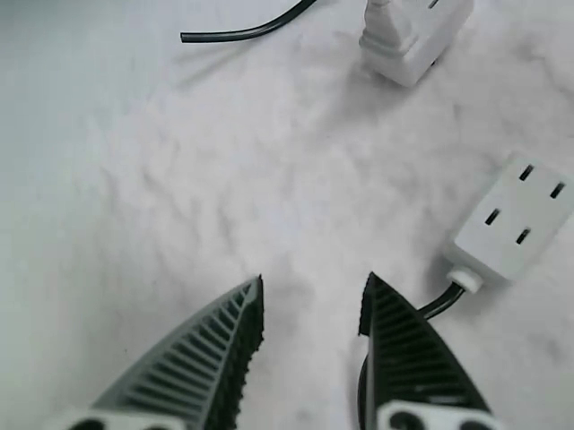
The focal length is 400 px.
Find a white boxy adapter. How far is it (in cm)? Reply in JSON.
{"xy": [413, 37], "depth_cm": 16.8}
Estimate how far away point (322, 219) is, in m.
0.181
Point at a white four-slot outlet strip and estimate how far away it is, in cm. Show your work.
Position in the image: (516, 219)
Endpoints: (474, 271), (551, 169)
Apparent span = sqrt((551 - 474)^2 + (271 - 169)^2) = 128 px
Physical span: about 4.7 cm
Distance = focal length * physical span / apparent span = 400 * 4.7 / 128 = 14.7 cm
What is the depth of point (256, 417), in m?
0.162
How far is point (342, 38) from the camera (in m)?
0.208
